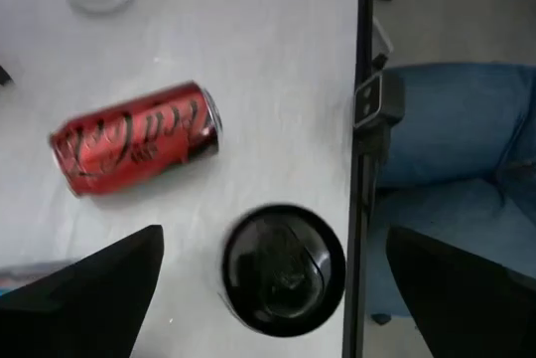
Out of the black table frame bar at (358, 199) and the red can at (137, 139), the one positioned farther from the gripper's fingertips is the black table frame bar.
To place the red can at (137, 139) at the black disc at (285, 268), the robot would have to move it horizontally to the right in the image.
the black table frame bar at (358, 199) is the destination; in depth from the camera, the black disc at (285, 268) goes farther
